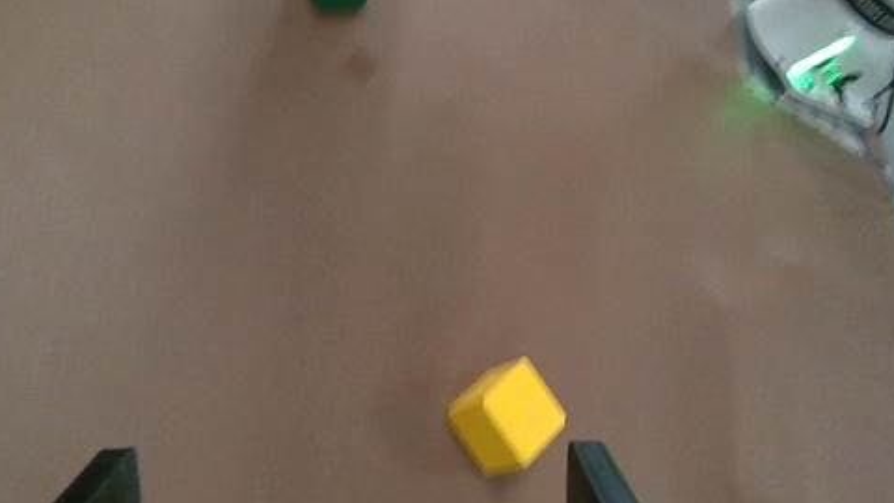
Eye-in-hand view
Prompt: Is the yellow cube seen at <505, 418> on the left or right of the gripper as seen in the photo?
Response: right

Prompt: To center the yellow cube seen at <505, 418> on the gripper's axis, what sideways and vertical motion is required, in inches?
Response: It's 3 in right and 5 in down in the gripper's frame.

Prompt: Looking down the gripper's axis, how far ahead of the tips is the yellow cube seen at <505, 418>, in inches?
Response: 12 in in the pointing direction.

